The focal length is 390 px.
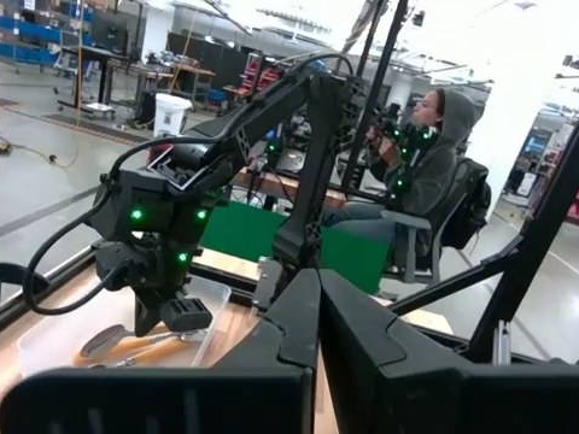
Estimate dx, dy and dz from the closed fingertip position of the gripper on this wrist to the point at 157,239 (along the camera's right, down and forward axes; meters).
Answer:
(-0.165, 0.007, 0.350)

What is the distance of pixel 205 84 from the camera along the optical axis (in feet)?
16.206

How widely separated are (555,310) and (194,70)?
4.623 meters

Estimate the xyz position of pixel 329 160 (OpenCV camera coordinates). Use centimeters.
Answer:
(6.4, -8.9, 62.4)

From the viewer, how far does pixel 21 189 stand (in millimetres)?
2927

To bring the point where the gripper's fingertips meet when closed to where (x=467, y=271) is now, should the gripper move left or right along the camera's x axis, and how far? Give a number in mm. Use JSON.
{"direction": "right", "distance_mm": 295}

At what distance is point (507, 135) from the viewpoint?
4.712 m

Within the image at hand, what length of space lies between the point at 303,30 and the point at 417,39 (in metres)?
1.392

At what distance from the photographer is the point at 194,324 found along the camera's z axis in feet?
1.478

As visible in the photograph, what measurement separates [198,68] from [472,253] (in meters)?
3.816

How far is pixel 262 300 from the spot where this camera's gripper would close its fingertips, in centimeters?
61.3

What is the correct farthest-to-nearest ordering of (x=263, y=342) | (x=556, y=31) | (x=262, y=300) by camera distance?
1. (x=556, y=31)
2. (x=262, y=300)
3. (x=263, y=342)

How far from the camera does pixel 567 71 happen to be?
471.1 cm

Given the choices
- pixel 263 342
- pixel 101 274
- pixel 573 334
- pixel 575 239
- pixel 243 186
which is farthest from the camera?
pixel 575 239

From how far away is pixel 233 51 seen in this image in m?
4.825

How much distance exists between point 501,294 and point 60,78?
250.25 inches

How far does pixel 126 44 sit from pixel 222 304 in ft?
16.798

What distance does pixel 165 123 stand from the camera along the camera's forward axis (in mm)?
4738

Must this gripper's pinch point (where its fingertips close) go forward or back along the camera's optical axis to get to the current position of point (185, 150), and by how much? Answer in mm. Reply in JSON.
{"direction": "forward", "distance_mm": 345}

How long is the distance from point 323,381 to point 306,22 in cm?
488.3

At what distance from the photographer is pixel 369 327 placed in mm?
71

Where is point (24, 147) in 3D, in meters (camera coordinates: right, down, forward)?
(-2.635, -0.690, 3.812)

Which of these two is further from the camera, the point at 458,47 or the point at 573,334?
the point at 458,47

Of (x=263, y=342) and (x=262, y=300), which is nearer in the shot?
(x=263, y=342)

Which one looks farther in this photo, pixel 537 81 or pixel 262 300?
pixel 537 81

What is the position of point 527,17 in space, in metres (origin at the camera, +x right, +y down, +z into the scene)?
(2.703, -2.267, 4.444)

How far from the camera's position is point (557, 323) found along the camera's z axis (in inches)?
123.88
